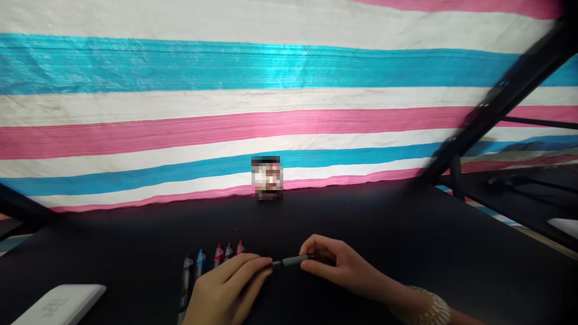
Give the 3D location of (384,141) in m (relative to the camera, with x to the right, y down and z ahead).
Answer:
(0.257, -0.076, 0.394)

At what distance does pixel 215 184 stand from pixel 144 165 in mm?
162

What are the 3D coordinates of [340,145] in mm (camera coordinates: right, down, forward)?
(135, -60, 377)

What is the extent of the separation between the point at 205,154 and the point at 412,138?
0.551 meters

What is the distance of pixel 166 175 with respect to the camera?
0.330 metres

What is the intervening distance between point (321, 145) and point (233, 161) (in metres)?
0.234

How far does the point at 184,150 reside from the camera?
297 millimetres

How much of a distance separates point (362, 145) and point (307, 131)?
0.528ft

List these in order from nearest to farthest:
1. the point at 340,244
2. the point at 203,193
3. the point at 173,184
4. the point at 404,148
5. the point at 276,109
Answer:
1. the point at 340,244
2. the point at 276,109
3. the point at 173,184
4. the point at 203,193
5. the point at 404,148

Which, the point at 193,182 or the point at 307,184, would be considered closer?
the point at 193,182

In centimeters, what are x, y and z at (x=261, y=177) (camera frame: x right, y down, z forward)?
(-8.1, 5.8, 41.0)

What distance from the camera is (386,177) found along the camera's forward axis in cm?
52.5

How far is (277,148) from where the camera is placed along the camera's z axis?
0.368m

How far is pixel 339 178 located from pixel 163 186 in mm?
501

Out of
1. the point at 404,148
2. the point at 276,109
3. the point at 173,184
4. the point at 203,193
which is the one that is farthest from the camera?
the point at 404,148

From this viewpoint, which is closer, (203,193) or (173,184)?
(173,184)

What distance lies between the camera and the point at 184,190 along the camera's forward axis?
0.372m

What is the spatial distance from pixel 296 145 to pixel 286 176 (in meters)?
0.134

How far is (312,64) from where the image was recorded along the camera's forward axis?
24.8 centimetres

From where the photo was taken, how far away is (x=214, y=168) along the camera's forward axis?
1.164 ft

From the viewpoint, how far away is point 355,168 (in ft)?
1.522

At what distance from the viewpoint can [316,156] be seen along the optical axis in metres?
0.402

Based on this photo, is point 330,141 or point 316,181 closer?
point 330,141
